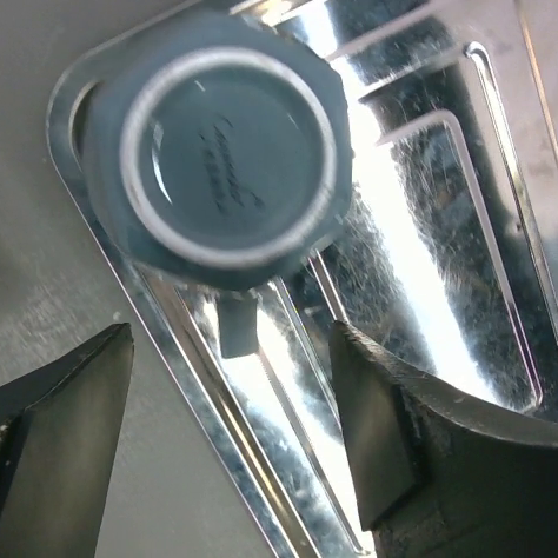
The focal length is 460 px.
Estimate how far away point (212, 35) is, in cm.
9.5
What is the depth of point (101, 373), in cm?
11.6
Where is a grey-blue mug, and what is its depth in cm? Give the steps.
Position in the image: (216, 148)
Edge pixels: (134, 259), (328, 65)
Size in pixels = √((328 - 134)² + (259 - 65)²) = 274 px
Real size ≈ 6.1 cm
Depth = focal length × real size / size in pixels = 460 × 6.1 / 274 = 10.2 cm
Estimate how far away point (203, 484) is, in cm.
25.1
